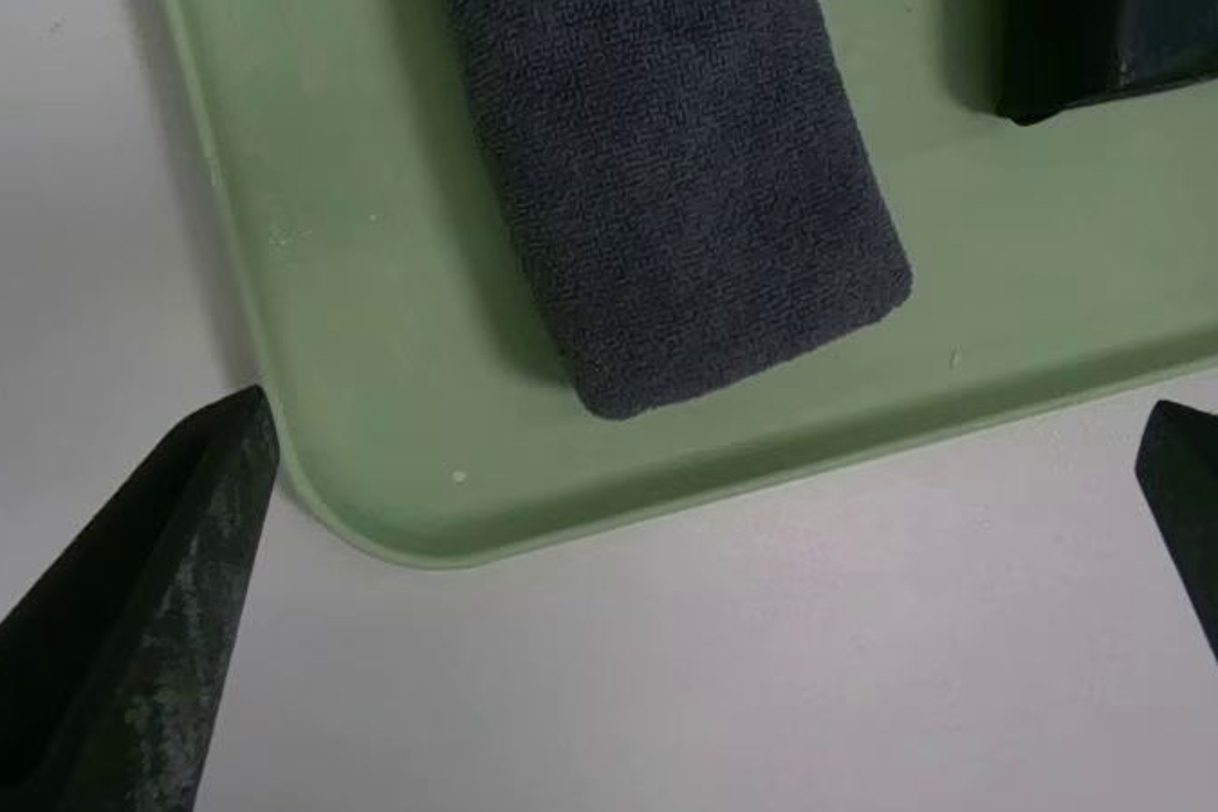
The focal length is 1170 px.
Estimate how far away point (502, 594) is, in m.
0.26
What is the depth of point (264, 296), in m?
0.23
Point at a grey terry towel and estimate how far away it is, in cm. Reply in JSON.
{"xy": [708, 246], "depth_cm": 21.6}
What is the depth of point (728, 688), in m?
0.28
